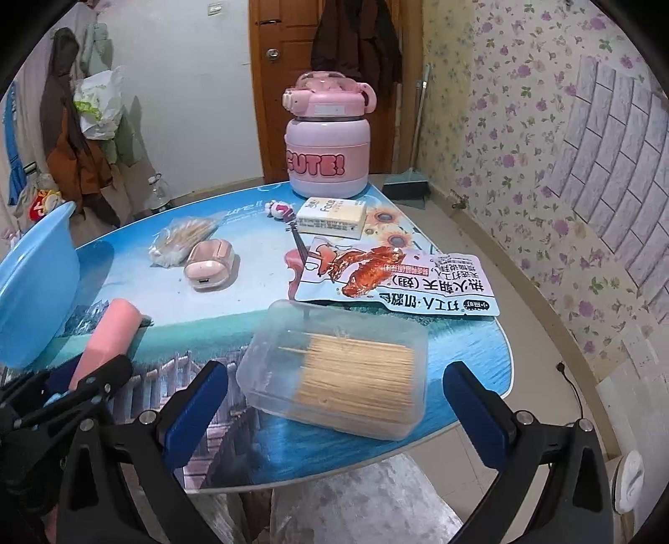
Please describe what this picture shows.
The picture shows a room in which a table with a colourful printed cover holds a pink and white container, a printed food packet, a clear plastic box of thin wooden sticks and several other small items, with robotic gripper parts visible in the foreground.
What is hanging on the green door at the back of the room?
The door is brown rather than green, and a dark brown garment hangs on it.
Which is farther out, the small carton at (335, 215) or the surface at (483, 99)? Tell me briefly.
The surface at (483, 99), it's more distant.
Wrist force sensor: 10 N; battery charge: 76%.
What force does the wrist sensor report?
10 N
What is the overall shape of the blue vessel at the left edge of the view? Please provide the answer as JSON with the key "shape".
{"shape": "round"}
Taking the snack packet at (397, 281) as the closer one, how much farther is the pink jar at (328, 159) (cm)? Tell me briefly.
I'd say 6.7 cm.
The surface at (391, 209) farther than the surface at (354, 252) by (cm)? Tell me briefly.
That's about 6.4 cm.
